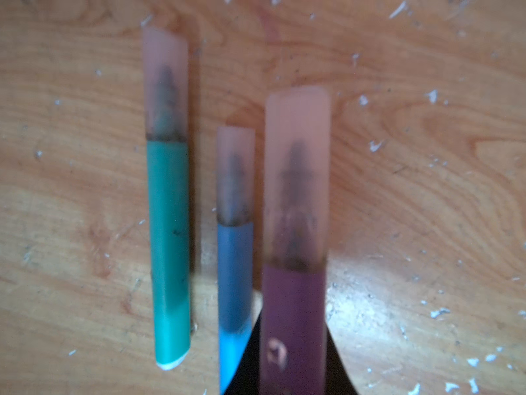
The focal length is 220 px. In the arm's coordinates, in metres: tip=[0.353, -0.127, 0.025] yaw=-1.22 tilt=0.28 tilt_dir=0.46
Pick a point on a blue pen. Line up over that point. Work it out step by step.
Blue pen: pixel (235, 226)
Where the gripper would land: (284, 296)
Error right in the picture ≈ -0.019 m
Error up in the picture ≈ 0.037 m
Picture right, in the arm's axes = (cos(yaw), sin(yaw)) = (cos(-1.22), sin(-1.22)) = (0.344, -0.939)
Picture up, in the arm's axes = (-sin(yaw), cos(yaw)) = (0.939, 0.344)
Move = error right * picture right + error up * picture up = -0.019 * (0.344, -0.939) + 0.037 * (0.939, 0.344) = (0.028, 0.031) m
New position = tip + move = (0.353, -0.127) + (0.028, 0.031) = (0.381, -0.096) m
Distance to move = sqrt(0.028^2 + 0.031^2) = 0.042 m
Lined up to begin with (within 0.02 m)? 0.042 >= 0.02, so no
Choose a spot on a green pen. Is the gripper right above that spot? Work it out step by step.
Green pen: pixel (165, 48)
Where the gripper would land: (284, 296)
Error right in the picture ≈ -0.044 m
Error up in the picture ≈ 0.100 m
Picture right, in the arm's axes = (cos(yaw), sin(yaw)) = (cos(-1.22), sin(-1.22)) = (0.344, -0.939)
Picture up, in the arm's axes = (-sin(yaw), cos(yaw)) = (0.939, 0.344)
Move = error right * picture right + error up * picture up = -0.044 * (0.344, -0.939) + 0.100 * (0.939, 0.344) = (0.079, 0.076) m
New position = tip + move = (0.353, -0.127) + (0.079, 0.076) = (0.432, -0.051) m
Distance to move = sqrt(0.079^2 + 0.076^2) = 0.110 m
Lined up (within 0.02 m)? 0.110 >= 0.02, so no
